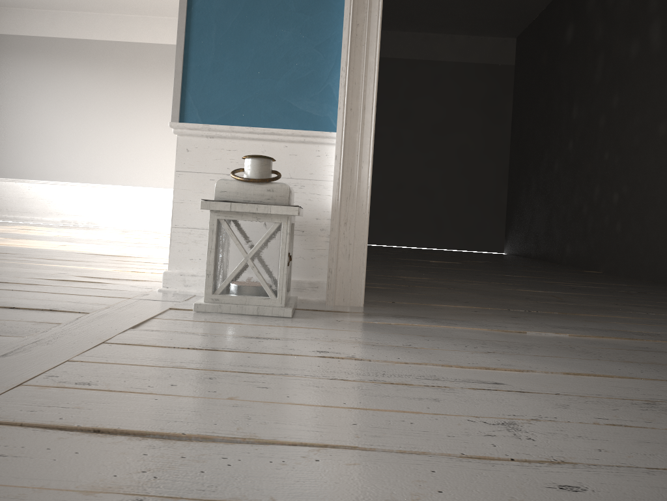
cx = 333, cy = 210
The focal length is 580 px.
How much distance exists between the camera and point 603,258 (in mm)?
4974

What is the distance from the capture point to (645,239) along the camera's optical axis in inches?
170

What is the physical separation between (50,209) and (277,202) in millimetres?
7406

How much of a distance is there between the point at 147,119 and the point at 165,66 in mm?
792

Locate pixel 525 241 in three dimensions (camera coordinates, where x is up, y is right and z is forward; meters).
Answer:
(-0.37, 2.36, 7.06)

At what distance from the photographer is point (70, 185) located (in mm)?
8068

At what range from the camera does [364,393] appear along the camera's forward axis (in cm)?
98

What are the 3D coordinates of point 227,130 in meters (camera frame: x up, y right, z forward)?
(0.28, -0.37, 2.00)

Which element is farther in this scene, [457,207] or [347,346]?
[457,207]

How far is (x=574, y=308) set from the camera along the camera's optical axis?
230 cm

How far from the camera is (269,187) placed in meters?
1.71

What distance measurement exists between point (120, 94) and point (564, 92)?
5.80 metres

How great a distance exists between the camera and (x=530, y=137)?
7.14 m

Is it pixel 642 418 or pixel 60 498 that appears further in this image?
pixel 642 418

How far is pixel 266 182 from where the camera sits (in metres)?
1.71

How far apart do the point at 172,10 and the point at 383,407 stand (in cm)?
784

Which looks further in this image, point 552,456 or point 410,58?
point 410,58

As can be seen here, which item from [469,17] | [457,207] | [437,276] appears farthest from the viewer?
[457,207]

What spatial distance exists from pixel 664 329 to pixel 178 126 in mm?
1782

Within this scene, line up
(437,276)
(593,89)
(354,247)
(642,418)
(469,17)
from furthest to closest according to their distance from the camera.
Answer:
1. (469,17)
2. (593,89)
3. (437,276)
4. (354,247)
5. (642,418)

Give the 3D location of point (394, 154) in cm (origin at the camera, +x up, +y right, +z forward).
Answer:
(78, 85, 803)

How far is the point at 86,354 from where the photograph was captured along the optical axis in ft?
3.65

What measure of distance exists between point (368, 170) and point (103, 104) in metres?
7.08
